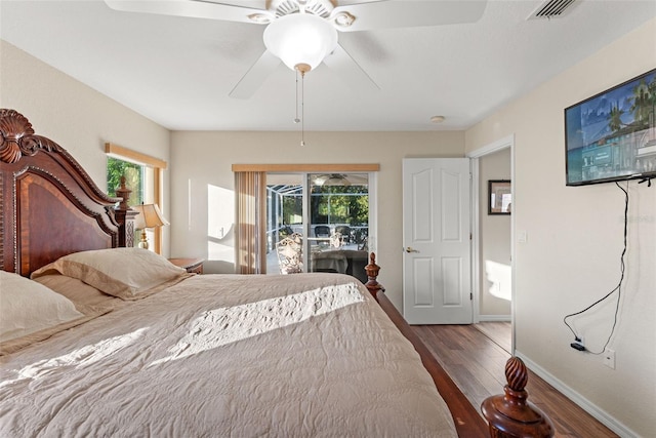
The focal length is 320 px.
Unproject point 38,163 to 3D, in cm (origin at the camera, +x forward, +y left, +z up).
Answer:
(188, 172, 33)

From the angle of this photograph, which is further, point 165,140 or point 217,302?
point 165,140

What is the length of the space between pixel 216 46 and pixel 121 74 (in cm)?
91

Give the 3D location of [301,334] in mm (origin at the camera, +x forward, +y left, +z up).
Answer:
(1288, 106, -469)

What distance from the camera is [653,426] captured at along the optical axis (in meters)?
1.78

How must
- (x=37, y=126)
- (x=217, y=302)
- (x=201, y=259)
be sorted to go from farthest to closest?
(x=201, y=259)
(x=37, y=126)
(x=217, y=302)

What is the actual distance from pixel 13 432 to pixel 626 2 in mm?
2916

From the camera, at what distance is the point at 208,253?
396cm

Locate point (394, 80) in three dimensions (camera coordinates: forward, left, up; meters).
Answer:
(2.53, -0.53, 1.10)

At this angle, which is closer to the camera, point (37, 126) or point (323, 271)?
point (37, 126)

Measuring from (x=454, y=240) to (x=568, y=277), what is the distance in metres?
1.56

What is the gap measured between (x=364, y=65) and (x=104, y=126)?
2280mm

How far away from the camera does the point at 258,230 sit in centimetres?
403

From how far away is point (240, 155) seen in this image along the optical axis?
398 cm

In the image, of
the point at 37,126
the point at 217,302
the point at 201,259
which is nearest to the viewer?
the point at 217,302

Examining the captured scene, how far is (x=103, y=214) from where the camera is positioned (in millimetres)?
2438

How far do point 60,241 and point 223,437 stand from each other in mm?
1958

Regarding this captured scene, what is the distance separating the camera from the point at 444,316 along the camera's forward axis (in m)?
3.93

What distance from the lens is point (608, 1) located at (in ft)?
5.28

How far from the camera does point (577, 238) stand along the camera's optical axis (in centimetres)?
232

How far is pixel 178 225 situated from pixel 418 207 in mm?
2976

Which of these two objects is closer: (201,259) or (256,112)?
(256,112)

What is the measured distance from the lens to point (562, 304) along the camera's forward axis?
246 cm
